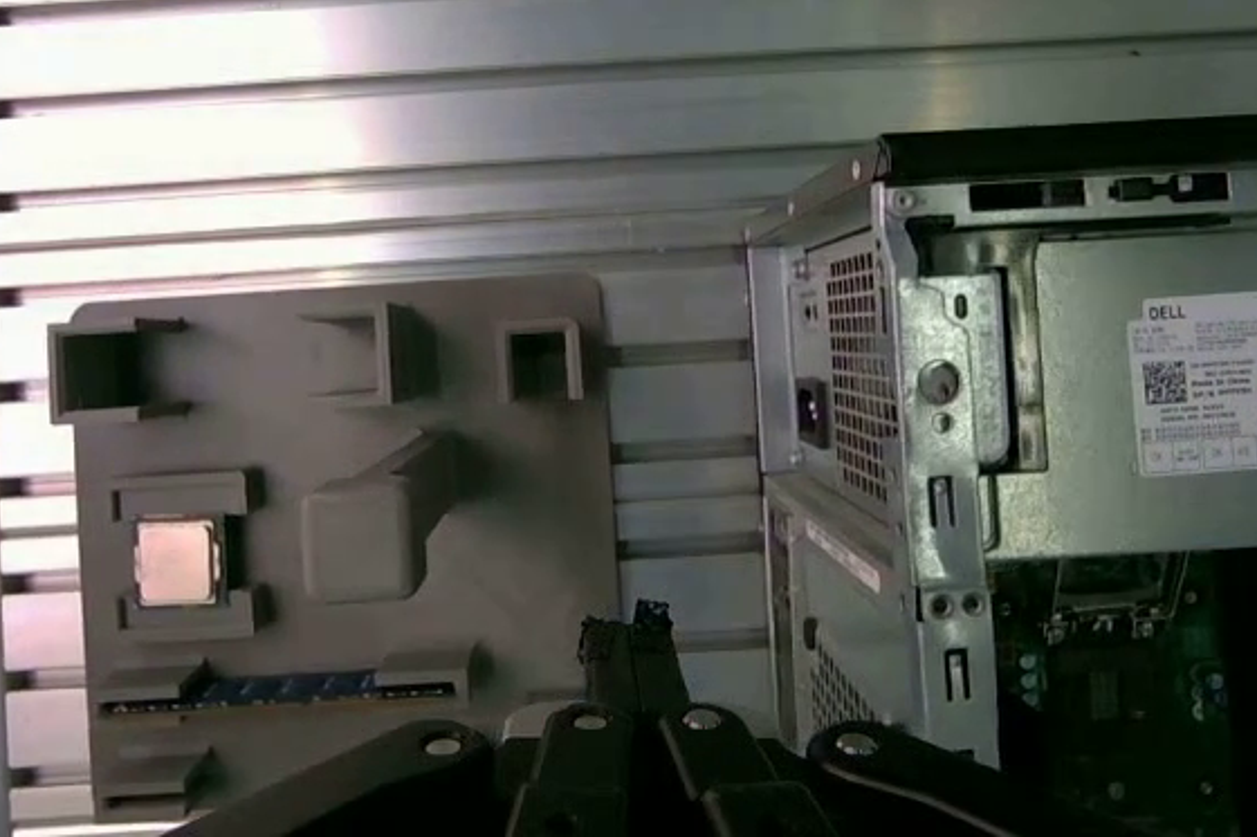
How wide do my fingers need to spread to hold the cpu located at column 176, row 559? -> 3 centimetres.
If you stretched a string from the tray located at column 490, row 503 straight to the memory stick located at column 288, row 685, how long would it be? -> 11 centimetres.
